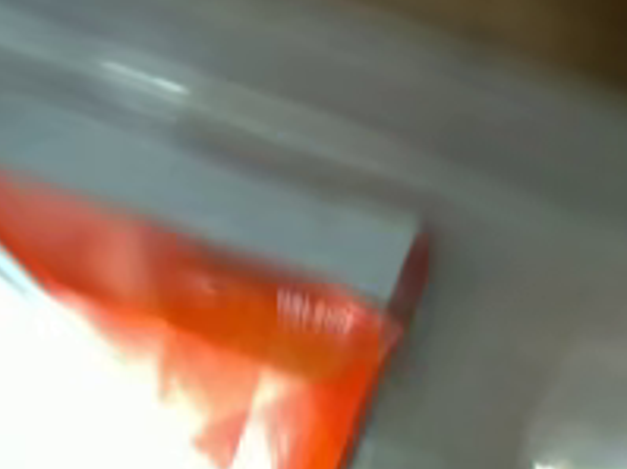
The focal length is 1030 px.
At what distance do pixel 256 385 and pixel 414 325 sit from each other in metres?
0.029

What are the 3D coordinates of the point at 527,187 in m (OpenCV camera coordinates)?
(0.031, -0.007, 0.145)

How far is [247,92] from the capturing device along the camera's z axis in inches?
5.87

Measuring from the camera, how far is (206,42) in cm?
14.8

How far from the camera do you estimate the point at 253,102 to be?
0.149 metres

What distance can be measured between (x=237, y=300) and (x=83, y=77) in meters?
0.043

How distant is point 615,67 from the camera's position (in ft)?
0.449

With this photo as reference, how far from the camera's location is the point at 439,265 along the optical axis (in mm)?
149

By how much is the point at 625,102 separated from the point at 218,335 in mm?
63

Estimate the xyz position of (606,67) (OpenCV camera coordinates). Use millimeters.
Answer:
(40, -22, 137)

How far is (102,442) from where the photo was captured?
0.139m

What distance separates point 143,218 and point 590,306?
65 mm

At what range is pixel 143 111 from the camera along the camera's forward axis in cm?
14.9

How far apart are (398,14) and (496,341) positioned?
0.163ft

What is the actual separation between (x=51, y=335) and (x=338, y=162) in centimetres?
4.7

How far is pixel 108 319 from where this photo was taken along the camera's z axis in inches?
5.30

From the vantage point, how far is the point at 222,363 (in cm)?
13.3

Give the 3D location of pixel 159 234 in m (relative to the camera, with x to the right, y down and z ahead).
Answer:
(-0.020, 0.000, 0.134)
